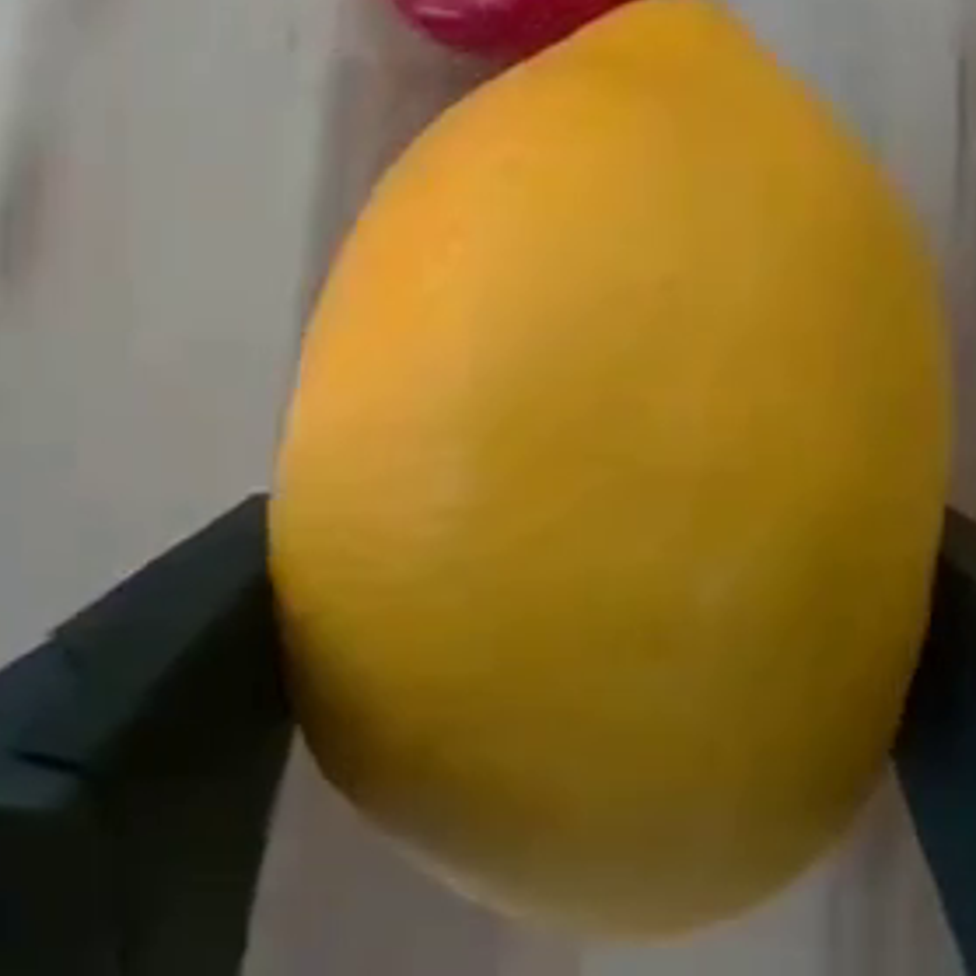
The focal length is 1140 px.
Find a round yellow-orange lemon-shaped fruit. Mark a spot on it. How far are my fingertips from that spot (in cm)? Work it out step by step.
Where the fingertips would meet: pixel (581, 555), depth ≈ 11.0 cm
Round yellow-orange lemon-shaped fruit: pixel (603, 515), depth ≈ 7.5 cm
Ahead = object depth − fingertip depth = 7.5 − 11.0 = -3.5 cm
Right of the fingertips ≈ -0.2 cm
Down from the fingertips ≈ -0.9 cm
Straight-line distance = √(ahead² + right² + down²) = √((-3.5)² + (-0.2)² + (-0.9)²) = 3.6 cm
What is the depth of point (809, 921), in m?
0.130
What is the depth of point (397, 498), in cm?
7.8
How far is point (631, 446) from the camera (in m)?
0.075
